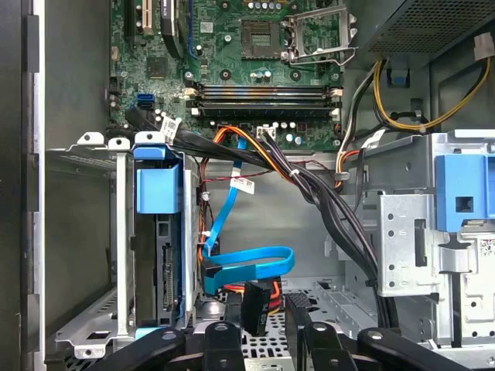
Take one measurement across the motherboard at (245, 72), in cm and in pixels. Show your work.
Real size ~ 24.2 cm
Endpoints: (110, 69), (340, 75)
Size in the image = sqrt((340 - 110)**2 + (75 - 69)**2) = 230 px
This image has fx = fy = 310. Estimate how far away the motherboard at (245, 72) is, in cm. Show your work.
Depth = focal length * real size / size in the image = 310 * 24.2 / 230 = 32.6 cm
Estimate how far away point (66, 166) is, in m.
0.235
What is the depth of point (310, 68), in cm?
32.8
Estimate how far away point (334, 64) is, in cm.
32.7
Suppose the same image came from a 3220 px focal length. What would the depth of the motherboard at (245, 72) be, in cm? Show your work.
Depth = focal length * real size / size in the image = 3220 * 24.2 / 230 = 338.8 cm
